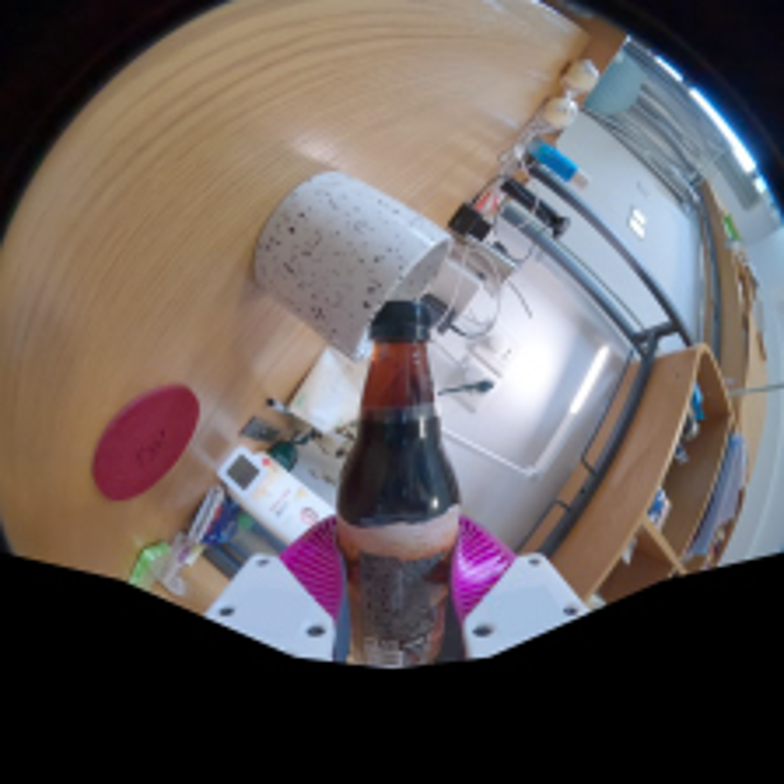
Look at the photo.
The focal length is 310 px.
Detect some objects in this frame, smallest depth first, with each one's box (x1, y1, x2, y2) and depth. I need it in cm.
white speckled cylinder: [256, 172, 452, 360], 11.0 cm
white remote control: [217, 448, 336, 546], 32.2 cm
blue cylinder: [528, 140, 578, 182], 33.4 cm
black power adapter: [448, 203, 490, 242], 39.9 cm

